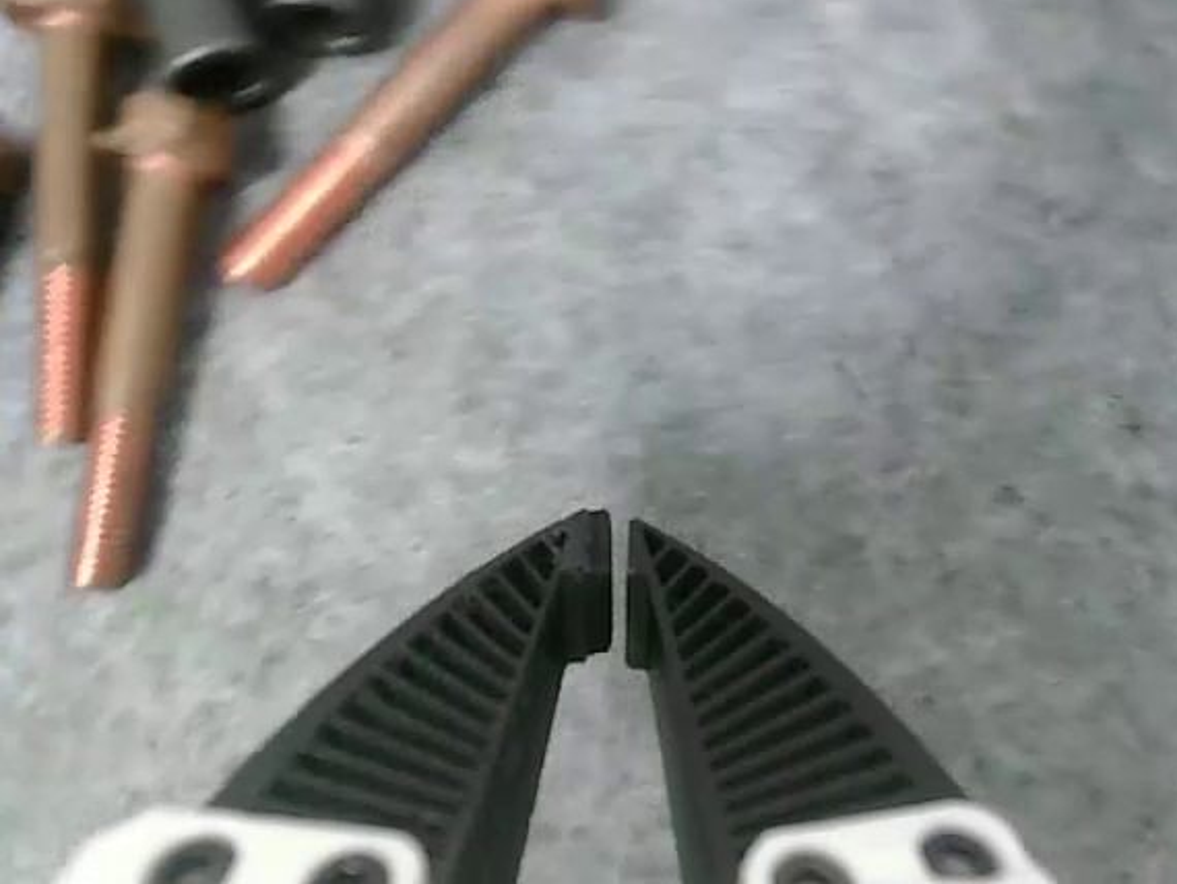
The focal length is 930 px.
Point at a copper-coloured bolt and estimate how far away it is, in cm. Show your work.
Pixel: (176, 145)
Opposite edges: (143, 508), (167, 94)
Span in the image = sqrt((167 - 143)**2 + (508 - 94)**2) = 415 px
True span ~ 6.3 cm
Distance from the camera = focal length * true span / span in the image = 930 * 6.3 / 415 = 14.1 cm
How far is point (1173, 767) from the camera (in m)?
0.130
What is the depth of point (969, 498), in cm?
13.6
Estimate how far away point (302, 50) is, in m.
0.150
